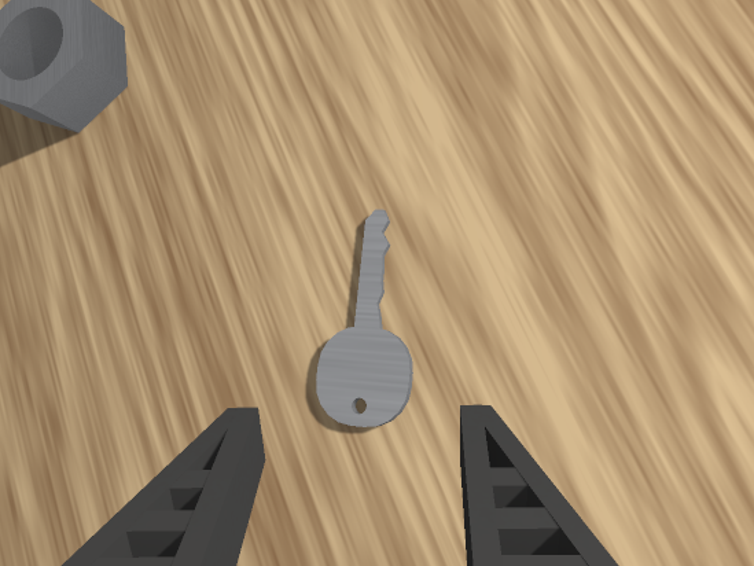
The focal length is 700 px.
Looking down the gripper's axis, the fingertips are behind the key at pixel <367, 348> by 7.4 centimetres.
Relative to where the jaws point in the wrist view, the nut at pixel <35, 46> is 3.0 centimetres up.
The gripper's vertical error to the spot at <394, 458>, expressed in its own frame, is 5.6 centimetres down.
Measured left/right from the fingertips, the nut at pixel <35, 46> sits 11.9 centimetres to the left.
The nut at pixel <35, 46> lies ahead of the gripper tips, along the gripper axis, by 15.5 centimetres.
